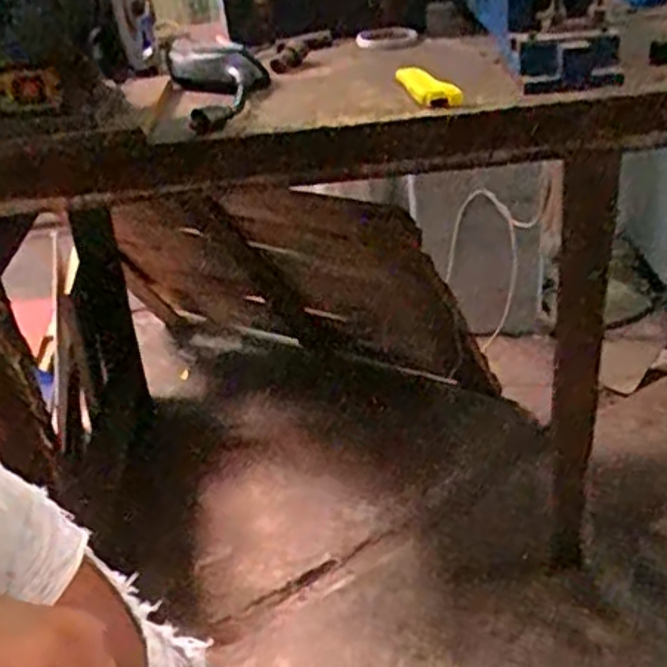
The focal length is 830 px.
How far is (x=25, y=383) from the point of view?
1042 millimetres

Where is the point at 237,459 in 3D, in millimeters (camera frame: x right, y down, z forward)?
(-185, 243, 1605)

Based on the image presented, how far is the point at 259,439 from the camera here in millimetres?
1663

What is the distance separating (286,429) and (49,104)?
0.900 metres

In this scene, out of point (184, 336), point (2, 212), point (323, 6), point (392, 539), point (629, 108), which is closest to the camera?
point (629, 108)

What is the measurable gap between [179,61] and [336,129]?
0.275 meters

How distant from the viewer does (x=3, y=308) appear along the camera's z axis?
100.4cm

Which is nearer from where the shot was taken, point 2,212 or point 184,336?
point 2,212

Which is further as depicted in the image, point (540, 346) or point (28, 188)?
point (540, 346)

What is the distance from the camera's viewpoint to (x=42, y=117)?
0.903 meters

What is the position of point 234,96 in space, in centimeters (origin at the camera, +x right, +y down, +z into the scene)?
(-11.8, -28.2, 100.2)

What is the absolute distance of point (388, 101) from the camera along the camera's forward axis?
3.086 feet

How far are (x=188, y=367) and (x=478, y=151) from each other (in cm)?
119.2

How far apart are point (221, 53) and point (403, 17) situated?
0.355 meters

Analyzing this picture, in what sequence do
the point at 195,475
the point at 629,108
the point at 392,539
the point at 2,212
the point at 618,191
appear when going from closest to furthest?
the point at 629,108 → the point at 2,212 → the point at 618,191 → the point at 392,539 → the point at 195,475

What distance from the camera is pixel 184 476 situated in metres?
1.604

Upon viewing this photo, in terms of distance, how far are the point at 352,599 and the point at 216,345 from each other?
2.637 ft

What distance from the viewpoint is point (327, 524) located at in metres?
1.488

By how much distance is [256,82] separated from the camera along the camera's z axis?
3.366ft

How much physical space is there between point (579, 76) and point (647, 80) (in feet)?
0.247

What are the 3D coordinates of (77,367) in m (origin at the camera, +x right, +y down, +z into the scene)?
(-0.466, 0.063, 1.528)

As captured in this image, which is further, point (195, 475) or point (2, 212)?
point (195, 475)

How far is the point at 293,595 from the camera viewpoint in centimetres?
138.4
